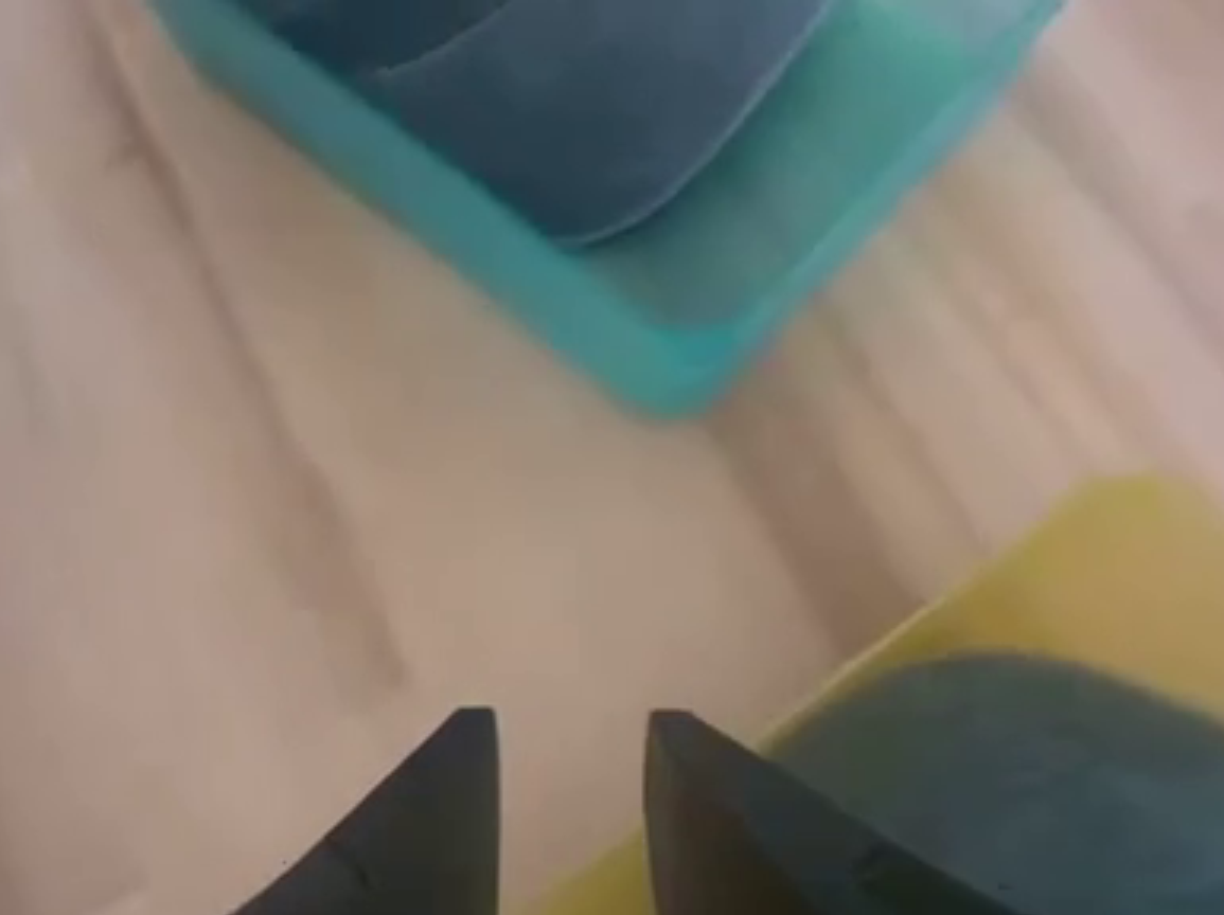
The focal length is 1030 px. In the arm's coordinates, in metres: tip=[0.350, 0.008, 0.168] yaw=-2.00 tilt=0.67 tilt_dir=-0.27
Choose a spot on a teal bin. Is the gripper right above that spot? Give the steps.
Teal bin: pixel (662, 303)
Spot straight below the gripper: (603, 840)
Error right in the image ≈ 0.023 m
Error up in the image ≈ 0.163 m
Image right, in the arm's axes = (cos(yaw), sin(yaw)) = (cos(-2.00), sin(-2.00)) = (-0.416, -0.909)
Image up, in the arm's axes = (-sin(yaw), cos(yaw)) = (0.909, -0.416)
Move = error right × image right + error up × image up = 0.023 × (-0.416, -0.909) + 0.163 × (0.909, -0.416) = (0.139, -0.089) m
Target = tip + move = (0.350, 0.008) + (0.139, -0.089) = (0.489, -0.081) m
Length of the move = √(0.139² + (-0.089)²) = 0.165 m
Lined up (within 0.02 m)? 0.165 ≥ 0.02, so no
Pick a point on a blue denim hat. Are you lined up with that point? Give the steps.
Blue denim hat: pixel (577, 96)
Spot straight below the gripper: (603, 840)
Error right in the image ≈ -0.002 m
Error up in the image ≈ 0.229 m
Image right, in the arm's axes = (cos(yaw), sin(yaw)) = (cos(-2.00), sin(-2.00)) = (-0.416, -0.909)
Image up, in the arm's axes = (-sin(yaw), cos(yaw)) = (0.909, -0.416)
Move = error right × image right + error up × image up = -0.002 × (-0.416, -0.909) + 0.229 × (0.909, -0.416) = (0.209, -0.093) m
Target = tip + move = (0.350, 0.008) + (0.209, -0.093) = (0.559, -0.085) m
Length of the move = √(0.209² + (-0.093)²) = 0.229 m
Lined up (within 0.02 m)? 0.229 ≥ 0.02, so no
